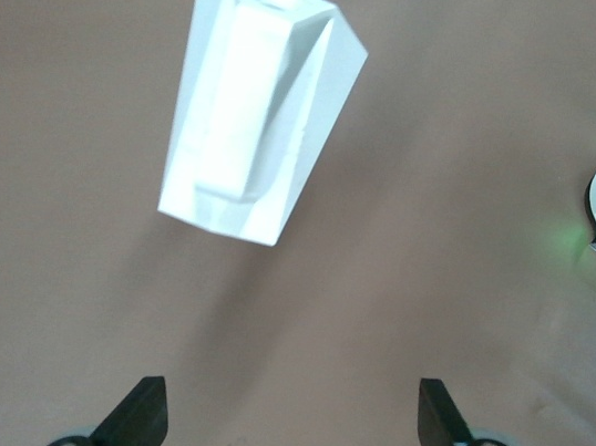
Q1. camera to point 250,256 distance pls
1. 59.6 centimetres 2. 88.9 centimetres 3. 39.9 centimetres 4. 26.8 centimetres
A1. 1.

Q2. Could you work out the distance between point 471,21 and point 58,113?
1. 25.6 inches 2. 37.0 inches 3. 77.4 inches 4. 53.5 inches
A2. 1.

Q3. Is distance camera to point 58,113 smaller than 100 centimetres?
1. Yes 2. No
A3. 1.

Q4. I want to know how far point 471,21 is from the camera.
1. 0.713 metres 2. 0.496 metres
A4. 1.

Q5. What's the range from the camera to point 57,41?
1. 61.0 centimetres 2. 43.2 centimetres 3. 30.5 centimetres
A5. 1.

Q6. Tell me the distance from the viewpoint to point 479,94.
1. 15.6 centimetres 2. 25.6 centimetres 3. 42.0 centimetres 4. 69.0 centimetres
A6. 4.

